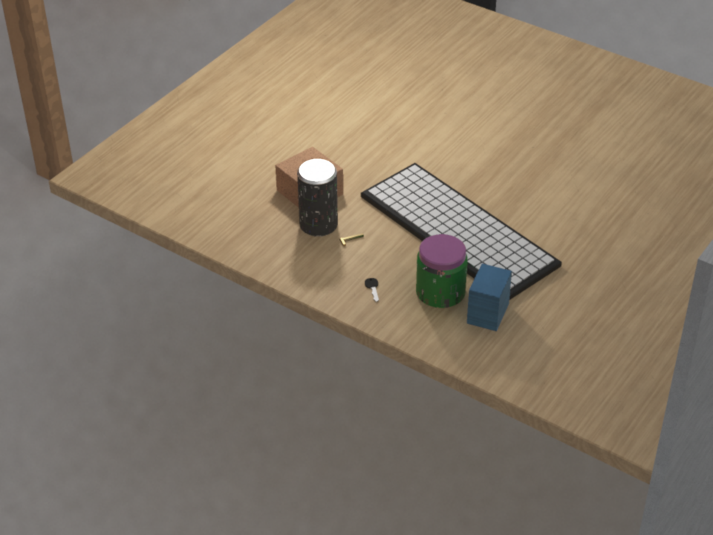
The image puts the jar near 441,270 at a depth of 2.16 metres.
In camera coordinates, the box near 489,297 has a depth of 2.14 metres.
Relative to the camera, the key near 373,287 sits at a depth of 2.25 metres.
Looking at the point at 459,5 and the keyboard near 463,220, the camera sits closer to the keyboard near 463,220.
